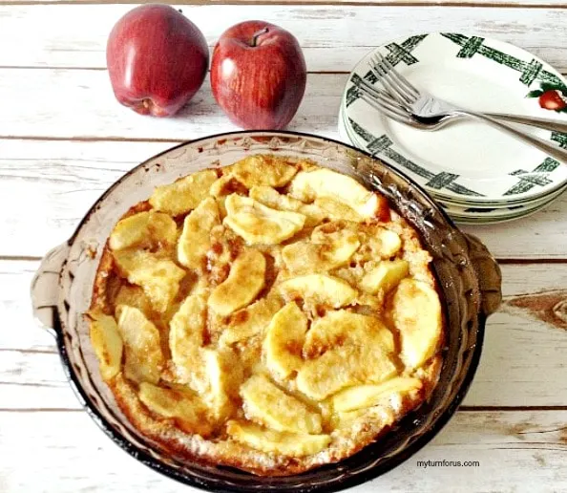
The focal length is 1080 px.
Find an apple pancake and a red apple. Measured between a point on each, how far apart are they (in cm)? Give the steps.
Apple pancake: at (267, 315), depth ≈ 64.0 cm
Red apple: at (156, 59), depth ≈ 75.5 cm
Difference in the image plane ≈ 19.0 cm
Depth difference = 75.5 − 64.0 = 11.5 cm
Straight-line distance = √(difference in the image plane² + depth difference²) = √(19.0² + 11.5²) = 22.2 cm
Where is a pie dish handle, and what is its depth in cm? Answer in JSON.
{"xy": [48, 288], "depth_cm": 62.7}
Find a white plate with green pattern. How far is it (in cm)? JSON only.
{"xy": [476, 209], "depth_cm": 72.0}
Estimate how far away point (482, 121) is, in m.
0.77
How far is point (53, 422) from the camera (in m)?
0.65
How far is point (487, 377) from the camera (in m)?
0.68
